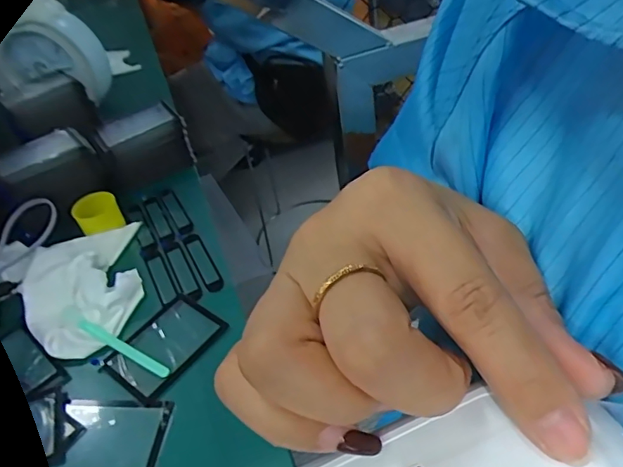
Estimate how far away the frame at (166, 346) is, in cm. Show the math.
Edges: (122, 386), (202, 307)
Real size parallel to the image plane ~ 8.6 cm
Size in the image = sqrt((202 - 122)**2 + (386 - 307)**2) = 112 px
Focal length ~ 530 px
Depth = focal length * real size / size in the image = 530 * 8.6 / 112 = 40.7 cm
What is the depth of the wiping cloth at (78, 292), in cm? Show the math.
Edges: (82, 237), (82, 359)
Real size parallel to the image plane ~ 10.2 cm
Size in the image = 359 - 237 = 122 px
Depth = focal length * real size / size in the image = 530 * 10.2 / 122 = 44.3 cm
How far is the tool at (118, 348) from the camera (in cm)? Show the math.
Edges: (79, 320), (169, 375)
Real size parallel to the image plane ~ 8.0 cm
Size in the image = sqrt((169 - 79)**2 + (375 - 320)**2) = 105 px
Depth = focal length * real size / size in the image = 530 * 8.0 / 105 = 40.4 cm
